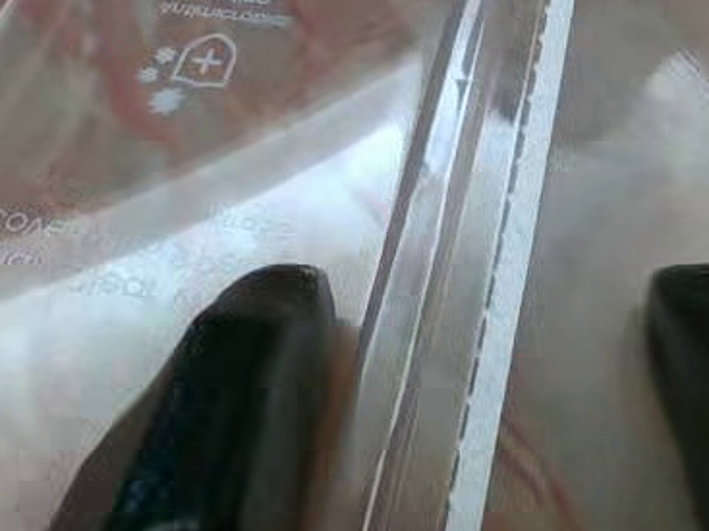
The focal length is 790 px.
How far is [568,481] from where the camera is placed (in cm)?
10.0

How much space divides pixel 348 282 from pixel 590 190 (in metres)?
0.040

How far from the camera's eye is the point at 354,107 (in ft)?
0.437

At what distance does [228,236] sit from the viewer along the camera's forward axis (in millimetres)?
125

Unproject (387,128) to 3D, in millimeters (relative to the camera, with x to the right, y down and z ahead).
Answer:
(5, -23, 130)

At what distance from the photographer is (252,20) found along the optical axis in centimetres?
14.6

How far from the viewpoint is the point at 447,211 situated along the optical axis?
0.397 ft

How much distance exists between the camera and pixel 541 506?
0.324ft

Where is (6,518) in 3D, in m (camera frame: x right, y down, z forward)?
(-0.046, 0.033, 0.110)

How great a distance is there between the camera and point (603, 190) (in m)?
0.119

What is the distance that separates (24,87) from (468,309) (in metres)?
0.091

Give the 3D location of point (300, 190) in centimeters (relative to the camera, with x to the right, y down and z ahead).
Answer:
(-0.9, -1.2, 12.7)

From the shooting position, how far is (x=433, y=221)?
12.1 centimetres

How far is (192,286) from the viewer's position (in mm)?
122

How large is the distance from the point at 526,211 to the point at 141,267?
60 mm

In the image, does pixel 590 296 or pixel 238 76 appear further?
pixel 238 76

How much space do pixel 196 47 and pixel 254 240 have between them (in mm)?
44

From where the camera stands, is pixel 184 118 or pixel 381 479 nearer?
pixel 381 479

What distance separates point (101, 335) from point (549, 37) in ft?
0.290

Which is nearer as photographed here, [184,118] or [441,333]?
[441,333]

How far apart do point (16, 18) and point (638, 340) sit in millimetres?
128
